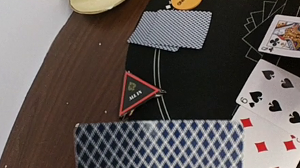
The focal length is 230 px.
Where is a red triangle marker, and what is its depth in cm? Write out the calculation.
Position in the image: (138, 92)
Opposite edges: (125, 116), (145, 81)
Apparent span = √((145 - 125)² + (116 - 81)²) = 40 px
Physical span ≈ 5.1 cm
Distance = focal length × physical span / apparent span = 230 × 5.1 / 40 = 29.3 cm
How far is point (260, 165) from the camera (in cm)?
21.0
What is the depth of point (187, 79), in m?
0.278
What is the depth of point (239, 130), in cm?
7.0
